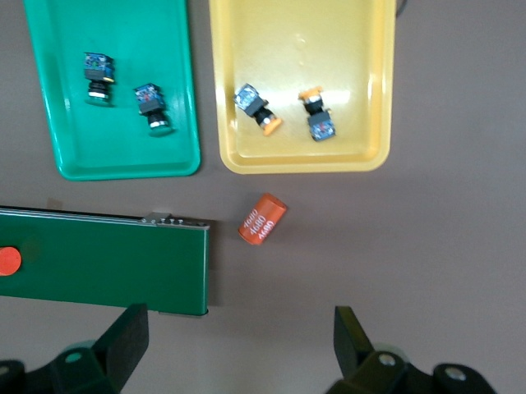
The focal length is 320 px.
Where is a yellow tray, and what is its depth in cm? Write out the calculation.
Pixel: (296, 49)
Edge pixels: (215, 87), (392, 87)
Size in pixels = 392 - 215 = 177 px
True size: about 26.7 cm
Depth = focal length * true size / size in pixels = 320 * 26.7 / 177 = 48.3 cm
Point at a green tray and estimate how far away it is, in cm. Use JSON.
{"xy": [123, 160], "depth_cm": 55.3}
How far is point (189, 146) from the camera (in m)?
0.54
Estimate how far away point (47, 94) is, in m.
0.52
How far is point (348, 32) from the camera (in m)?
0.48
